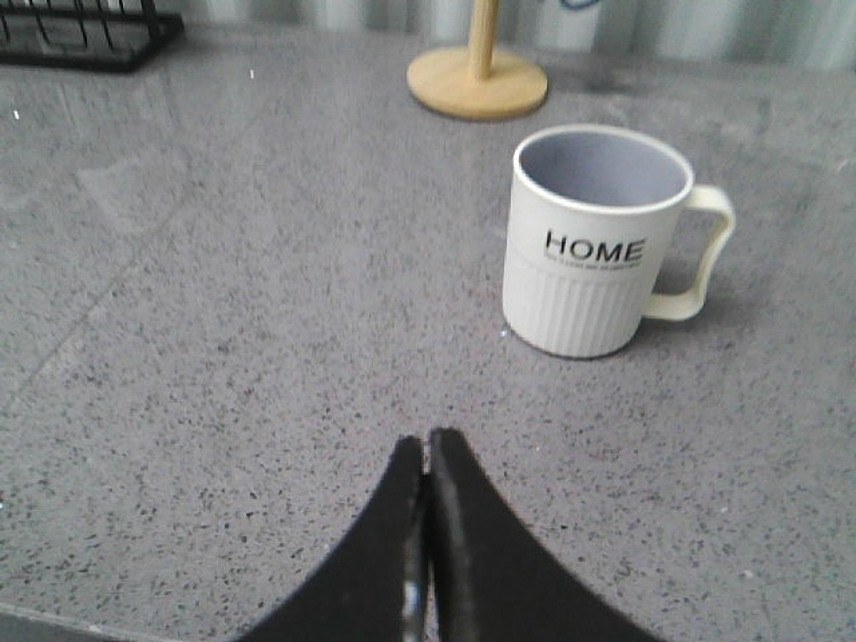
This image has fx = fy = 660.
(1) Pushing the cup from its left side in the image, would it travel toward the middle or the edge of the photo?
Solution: The edge
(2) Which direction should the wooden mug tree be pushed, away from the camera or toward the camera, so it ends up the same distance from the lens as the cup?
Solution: Toward the camera
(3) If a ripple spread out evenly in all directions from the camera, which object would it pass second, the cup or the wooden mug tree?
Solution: The wooden mug tree
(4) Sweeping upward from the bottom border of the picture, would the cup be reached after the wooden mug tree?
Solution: No
